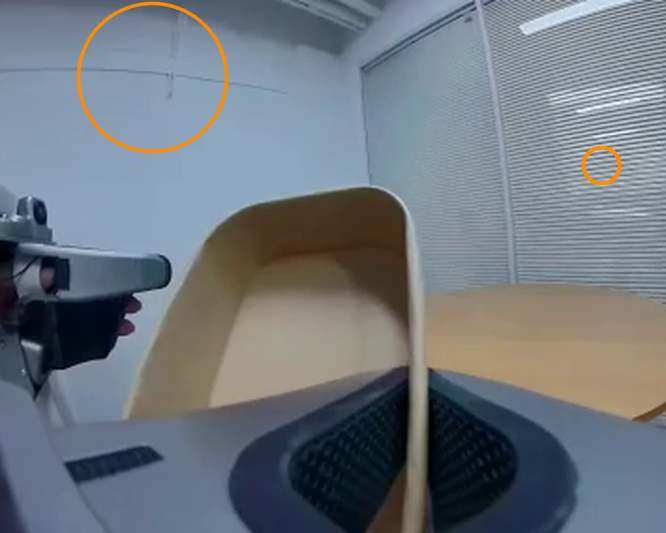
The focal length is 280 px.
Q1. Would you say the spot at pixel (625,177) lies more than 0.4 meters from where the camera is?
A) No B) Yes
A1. B

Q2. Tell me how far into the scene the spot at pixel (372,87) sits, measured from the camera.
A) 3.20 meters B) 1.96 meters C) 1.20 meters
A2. B

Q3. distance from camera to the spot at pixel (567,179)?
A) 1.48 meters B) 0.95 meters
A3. B

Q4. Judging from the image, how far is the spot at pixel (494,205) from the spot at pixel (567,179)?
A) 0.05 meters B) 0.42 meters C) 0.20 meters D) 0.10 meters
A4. B

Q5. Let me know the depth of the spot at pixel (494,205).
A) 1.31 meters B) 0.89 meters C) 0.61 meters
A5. A

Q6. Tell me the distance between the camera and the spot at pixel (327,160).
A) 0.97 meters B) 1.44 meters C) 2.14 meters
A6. C

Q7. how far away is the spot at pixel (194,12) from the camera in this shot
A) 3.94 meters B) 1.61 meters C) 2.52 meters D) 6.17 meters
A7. B

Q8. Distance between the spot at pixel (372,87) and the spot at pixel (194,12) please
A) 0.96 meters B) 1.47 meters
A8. B

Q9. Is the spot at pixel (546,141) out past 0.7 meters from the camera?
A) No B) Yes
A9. B

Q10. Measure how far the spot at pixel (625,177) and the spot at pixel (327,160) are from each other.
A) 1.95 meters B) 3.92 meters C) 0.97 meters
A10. A

